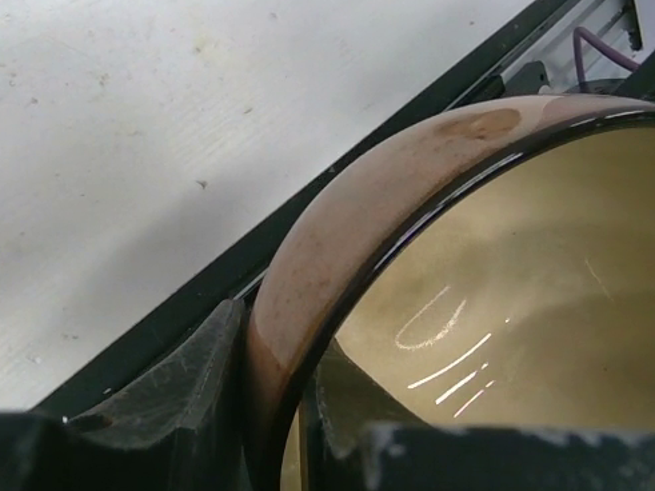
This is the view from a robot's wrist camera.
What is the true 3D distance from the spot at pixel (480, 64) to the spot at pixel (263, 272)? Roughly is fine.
0.26 metres.
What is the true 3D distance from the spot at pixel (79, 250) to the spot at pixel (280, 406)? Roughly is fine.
0.20 metres.
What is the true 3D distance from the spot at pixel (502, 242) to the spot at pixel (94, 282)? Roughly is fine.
0.19 metres.
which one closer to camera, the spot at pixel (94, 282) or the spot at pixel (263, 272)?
The spot at pixel (94, 282).
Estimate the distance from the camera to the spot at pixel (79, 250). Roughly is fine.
0.26 metres.
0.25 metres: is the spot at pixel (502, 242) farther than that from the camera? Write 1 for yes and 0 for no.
0
